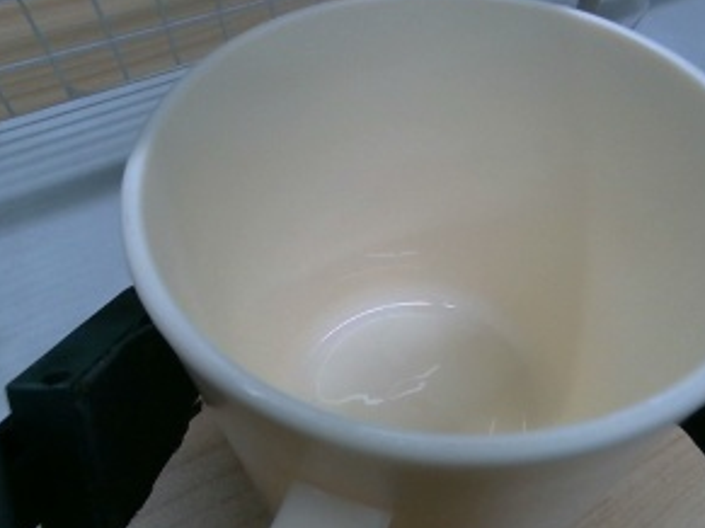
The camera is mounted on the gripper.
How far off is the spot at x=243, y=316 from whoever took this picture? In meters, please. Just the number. 0.103
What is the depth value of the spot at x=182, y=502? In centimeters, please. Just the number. 14.8
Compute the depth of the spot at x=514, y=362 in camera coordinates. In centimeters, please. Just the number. 12.7
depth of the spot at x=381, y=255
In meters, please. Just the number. 0.134
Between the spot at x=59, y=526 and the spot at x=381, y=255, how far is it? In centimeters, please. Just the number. 8.7
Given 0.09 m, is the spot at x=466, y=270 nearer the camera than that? no
